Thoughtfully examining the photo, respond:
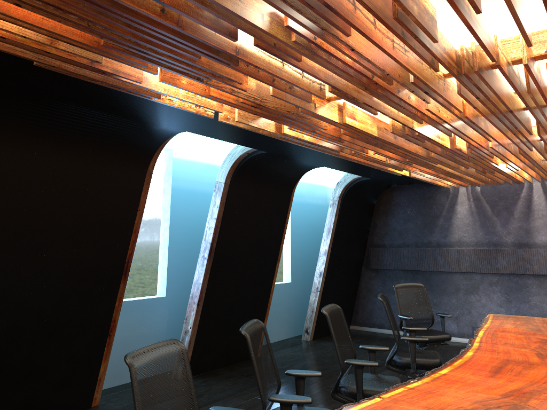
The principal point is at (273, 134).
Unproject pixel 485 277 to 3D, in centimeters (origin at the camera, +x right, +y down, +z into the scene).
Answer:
(402, 270, 887)

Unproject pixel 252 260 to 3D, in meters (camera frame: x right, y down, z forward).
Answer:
(-0.33, 1.95, 7.25)

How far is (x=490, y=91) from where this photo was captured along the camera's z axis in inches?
144

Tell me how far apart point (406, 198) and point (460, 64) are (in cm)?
723

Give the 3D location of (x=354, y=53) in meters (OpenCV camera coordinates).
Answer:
(0.50, -0.49, 2.85)

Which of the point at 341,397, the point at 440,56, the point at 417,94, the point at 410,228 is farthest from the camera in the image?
the point at 410,228

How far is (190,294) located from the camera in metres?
6.57

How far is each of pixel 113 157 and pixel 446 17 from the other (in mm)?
3601

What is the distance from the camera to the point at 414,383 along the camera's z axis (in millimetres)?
3457

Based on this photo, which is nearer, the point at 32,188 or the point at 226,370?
the point at 32,188

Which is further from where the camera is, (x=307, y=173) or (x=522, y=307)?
(x=307, y=173)

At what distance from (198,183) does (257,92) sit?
438 cm

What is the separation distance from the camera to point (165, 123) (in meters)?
4.85

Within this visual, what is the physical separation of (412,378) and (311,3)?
489cm

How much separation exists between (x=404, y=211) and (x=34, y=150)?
769cm

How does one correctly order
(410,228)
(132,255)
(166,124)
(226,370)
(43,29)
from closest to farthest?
(43,29) → (166,124) → (132,255) → (226,370) → (410,228)

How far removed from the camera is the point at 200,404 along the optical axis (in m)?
5.43

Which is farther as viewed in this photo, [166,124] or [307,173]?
[307,173]

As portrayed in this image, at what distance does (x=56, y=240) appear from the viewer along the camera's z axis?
4730 mm

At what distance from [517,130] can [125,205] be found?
13.8 feet

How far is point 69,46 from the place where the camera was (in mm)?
2765

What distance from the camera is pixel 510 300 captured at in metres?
8.56

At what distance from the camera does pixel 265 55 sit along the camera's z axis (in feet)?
10.00
